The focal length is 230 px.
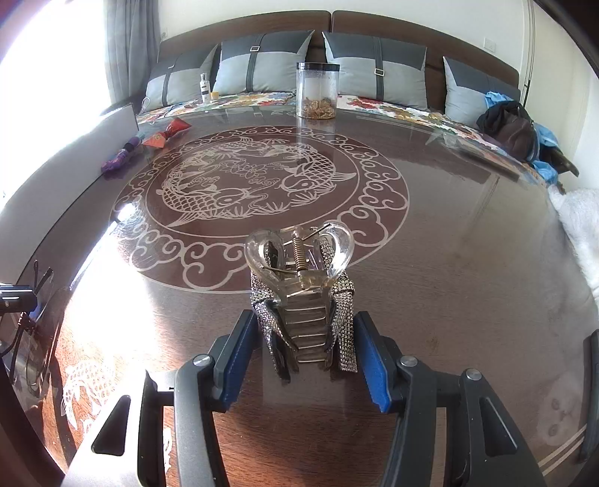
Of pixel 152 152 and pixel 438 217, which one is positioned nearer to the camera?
pixel 438 217

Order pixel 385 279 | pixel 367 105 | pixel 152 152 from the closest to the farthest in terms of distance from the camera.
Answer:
pixel 385 279 < pixel 152 152 < pixel 367 105

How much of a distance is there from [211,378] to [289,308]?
0.05 m

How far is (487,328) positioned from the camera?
0.392 ft

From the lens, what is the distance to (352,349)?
0.354ft

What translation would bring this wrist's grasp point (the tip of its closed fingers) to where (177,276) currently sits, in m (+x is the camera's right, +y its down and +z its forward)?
(-0.092, -0.023, 0.019)

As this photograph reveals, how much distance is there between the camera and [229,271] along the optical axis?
152mm

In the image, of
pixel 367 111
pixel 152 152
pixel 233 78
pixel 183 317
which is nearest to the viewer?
pixel 183 317

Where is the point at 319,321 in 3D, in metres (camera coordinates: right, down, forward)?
(0.007, 0.031, 0.108)

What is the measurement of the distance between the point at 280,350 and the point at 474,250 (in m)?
0.18

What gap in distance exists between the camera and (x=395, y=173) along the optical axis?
0.25 meters

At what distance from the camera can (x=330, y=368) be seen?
0.11 meters

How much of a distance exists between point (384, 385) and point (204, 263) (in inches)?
5.49

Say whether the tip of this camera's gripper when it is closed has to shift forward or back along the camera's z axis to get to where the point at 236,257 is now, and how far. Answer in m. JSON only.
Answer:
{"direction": "forward", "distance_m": 0.031}

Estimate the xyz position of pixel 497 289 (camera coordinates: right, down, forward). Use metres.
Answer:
(0.161, 0.027, 0.141)

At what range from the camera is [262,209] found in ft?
0.64

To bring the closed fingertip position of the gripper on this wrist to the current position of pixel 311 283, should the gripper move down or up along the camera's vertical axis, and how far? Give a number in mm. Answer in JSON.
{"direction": "up", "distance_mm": 24}

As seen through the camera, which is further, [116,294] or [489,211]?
[489,211]

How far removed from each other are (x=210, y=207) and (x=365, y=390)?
0.19 m

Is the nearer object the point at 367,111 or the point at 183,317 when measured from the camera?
the point at 183,317

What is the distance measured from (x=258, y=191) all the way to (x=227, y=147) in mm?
146

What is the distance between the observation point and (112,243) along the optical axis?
0.558 feet

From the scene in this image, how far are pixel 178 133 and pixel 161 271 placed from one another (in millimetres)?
384

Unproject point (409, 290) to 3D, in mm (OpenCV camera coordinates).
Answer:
(71, 22, 143)

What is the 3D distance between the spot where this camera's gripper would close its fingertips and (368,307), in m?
0.04

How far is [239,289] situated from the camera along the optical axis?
143 millimetres

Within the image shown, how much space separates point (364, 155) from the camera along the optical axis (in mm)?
277
